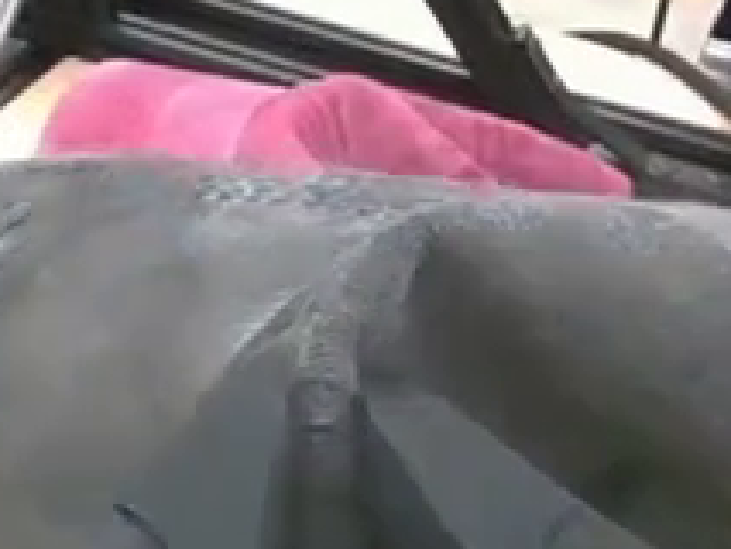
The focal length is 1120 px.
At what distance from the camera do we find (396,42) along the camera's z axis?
20.89 inches

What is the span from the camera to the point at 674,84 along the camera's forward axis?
0.590m

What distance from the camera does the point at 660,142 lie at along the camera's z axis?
0.514 metres

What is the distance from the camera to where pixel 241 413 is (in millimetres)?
91

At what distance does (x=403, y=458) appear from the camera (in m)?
0.086

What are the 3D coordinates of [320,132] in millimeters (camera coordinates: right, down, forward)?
(-16, -48, 373)

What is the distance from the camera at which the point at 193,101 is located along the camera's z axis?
1.284ft

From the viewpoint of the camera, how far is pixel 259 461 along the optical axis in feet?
0.269

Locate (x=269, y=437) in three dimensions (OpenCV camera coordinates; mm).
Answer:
(-8, 13, 86)

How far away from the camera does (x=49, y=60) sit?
1.607ft

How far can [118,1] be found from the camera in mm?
497
